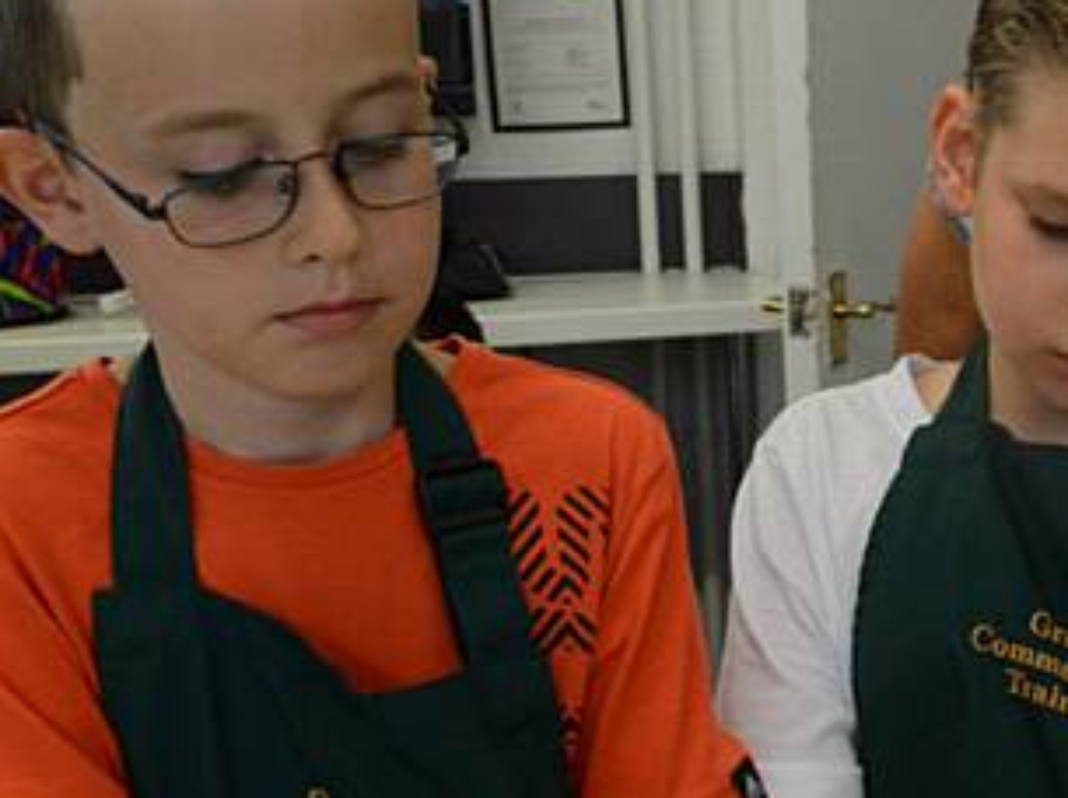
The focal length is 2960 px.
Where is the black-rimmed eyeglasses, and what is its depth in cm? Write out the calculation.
Location: (281, 183)
Endpoints: (40, 138), (456, 166)
Size in the image = sqrt((456 - 40)^2 + (166 - 138)^2) = 417 px
True size: about 12.8 cm
Distance from the camera = focal length * true size / size in the image = 2960 * 12.8 / 417 = 90.9 cm
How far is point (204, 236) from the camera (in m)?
0.905
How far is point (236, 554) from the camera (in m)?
0.977
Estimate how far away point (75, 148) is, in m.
0.914
